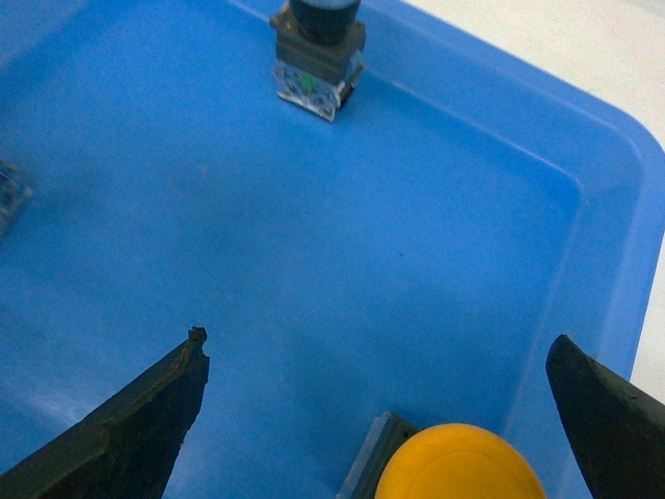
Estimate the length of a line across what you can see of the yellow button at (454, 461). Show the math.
Physical size ≈ 3.1 cm
Endpoints: (389, 461), (526, 461)
Size in the image = 526 - 389 = 137 px
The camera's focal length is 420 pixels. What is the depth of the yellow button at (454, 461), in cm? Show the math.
Distance from the camera = focal length × physical size / size in the image = 420 × 3.1 / 137 = 9.5 cm
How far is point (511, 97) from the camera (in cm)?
20.8
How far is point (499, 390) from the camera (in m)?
0.17
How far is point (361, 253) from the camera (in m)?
0.19
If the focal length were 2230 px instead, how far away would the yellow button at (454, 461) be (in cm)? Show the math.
Distance from the camera = focal length × physical size / size in the image = 2230 × 3.1 / 137 = 50.5 cm
